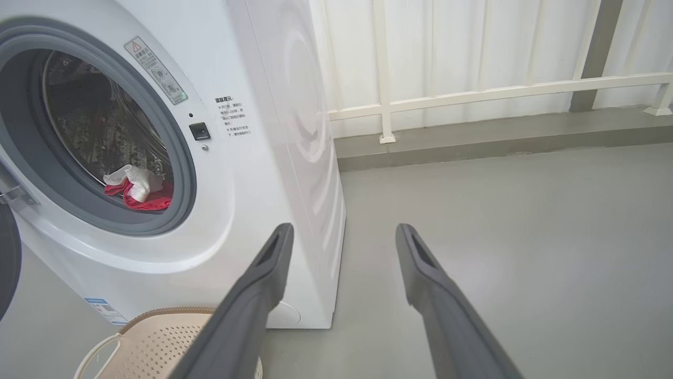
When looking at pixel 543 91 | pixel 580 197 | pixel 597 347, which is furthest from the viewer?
pixel 543 91

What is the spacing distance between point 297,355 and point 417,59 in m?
1.18

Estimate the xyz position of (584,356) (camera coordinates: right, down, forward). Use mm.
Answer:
(448, 260, 440)

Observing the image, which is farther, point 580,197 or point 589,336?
point 580,197

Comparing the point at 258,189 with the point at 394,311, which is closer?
the point at 258,189

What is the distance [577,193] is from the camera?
0.80 meters

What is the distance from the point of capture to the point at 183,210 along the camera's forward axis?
0.42 metres

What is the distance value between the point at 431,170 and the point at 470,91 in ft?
1.30

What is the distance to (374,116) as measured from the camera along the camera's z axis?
1266mm

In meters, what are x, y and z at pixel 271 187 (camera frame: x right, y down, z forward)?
(-0.089, -0.033, 0.354)

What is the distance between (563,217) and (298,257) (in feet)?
2.58

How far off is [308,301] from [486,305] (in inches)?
15.39

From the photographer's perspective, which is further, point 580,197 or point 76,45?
point 580,197

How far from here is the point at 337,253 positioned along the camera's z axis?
68.6cm

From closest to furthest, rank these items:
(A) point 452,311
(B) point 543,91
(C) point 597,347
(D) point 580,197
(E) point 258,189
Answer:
(A) point 452,311
(E) point 258,189
(C) point 597,347
(D) point 580,197
(B) point 543,91

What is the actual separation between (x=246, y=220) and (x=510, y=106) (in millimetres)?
1330

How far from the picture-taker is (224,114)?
30.2cm

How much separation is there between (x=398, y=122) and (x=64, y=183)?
123.5 centimetres

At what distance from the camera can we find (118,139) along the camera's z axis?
1.913ft

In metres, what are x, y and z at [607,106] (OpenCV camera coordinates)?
(1.208, -0.470, 1.082)

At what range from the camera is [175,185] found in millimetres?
388

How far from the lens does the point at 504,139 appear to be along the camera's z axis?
105.0 cm

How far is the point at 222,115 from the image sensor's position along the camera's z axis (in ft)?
0.99
